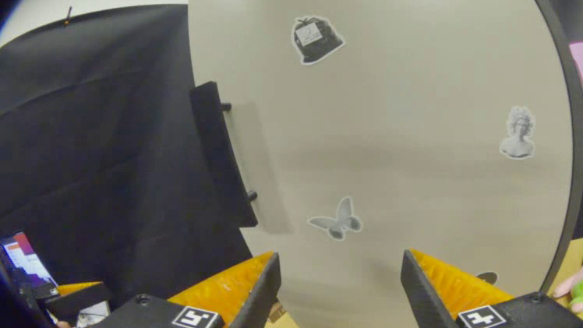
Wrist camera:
measured depth of the point at (517, 306): 0.049 m
measured depth of the point at (193, 149): 0.916 m
measured depth of the point at (169, 227): 0.977 m
measured depth of the point at (185, 301): 0.093 m
